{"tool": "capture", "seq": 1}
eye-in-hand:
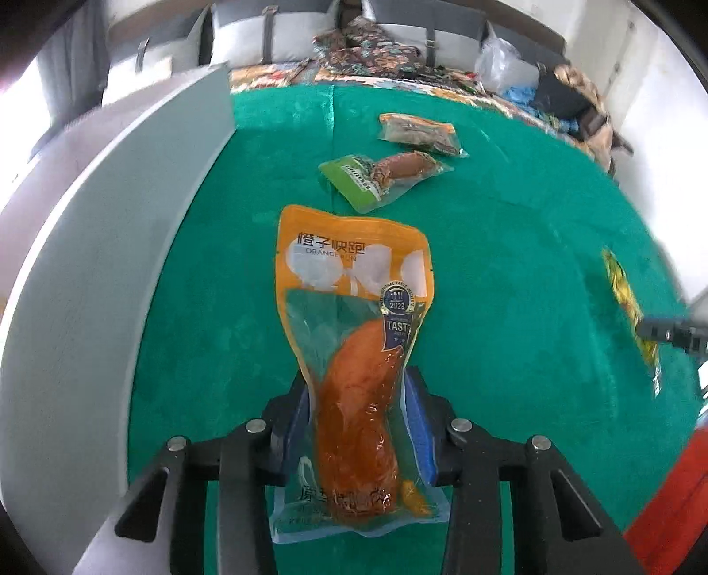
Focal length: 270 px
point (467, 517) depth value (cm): 4.2
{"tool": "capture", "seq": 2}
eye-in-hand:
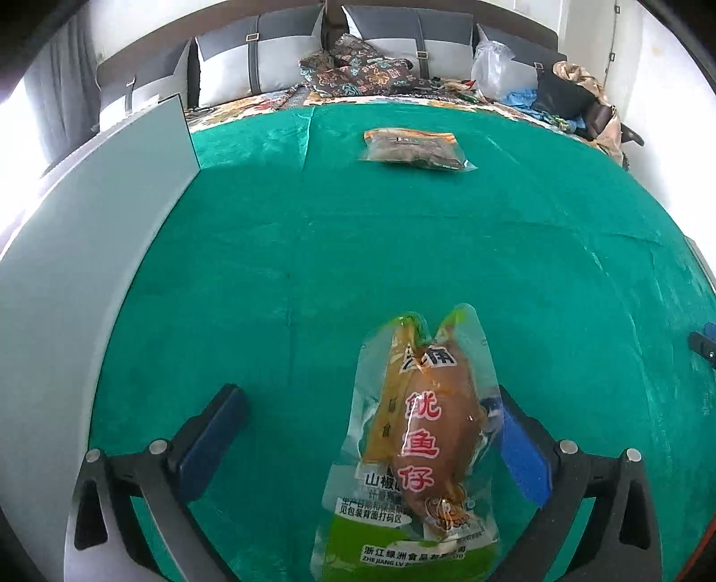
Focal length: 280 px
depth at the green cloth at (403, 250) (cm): 15.8
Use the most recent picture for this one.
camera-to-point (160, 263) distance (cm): 15.7
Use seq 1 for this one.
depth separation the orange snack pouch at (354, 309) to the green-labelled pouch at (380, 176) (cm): 9.0
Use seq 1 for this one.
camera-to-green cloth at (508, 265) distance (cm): 19.2
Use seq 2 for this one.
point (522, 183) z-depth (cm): 22.0
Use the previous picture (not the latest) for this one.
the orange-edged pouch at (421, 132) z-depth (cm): 26.1
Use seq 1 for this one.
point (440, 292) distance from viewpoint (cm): 17.2
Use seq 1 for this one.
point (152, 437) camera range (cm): 10.8
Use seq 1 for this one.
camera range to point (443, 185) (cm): 23.2
